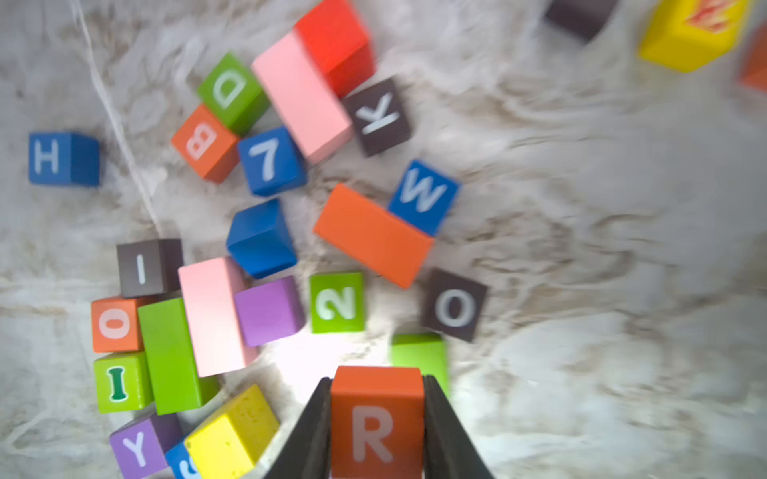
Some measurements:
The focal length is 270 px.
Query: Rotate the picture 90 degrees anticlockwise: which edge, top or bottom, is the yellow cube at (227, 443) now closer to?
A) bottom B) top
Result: A
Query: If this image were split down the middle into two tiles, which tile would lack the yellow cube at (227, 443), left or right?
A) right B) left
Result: A
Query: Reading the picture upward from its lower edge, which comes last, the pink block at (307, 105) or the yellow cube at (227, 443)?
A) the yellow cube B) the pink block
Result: B
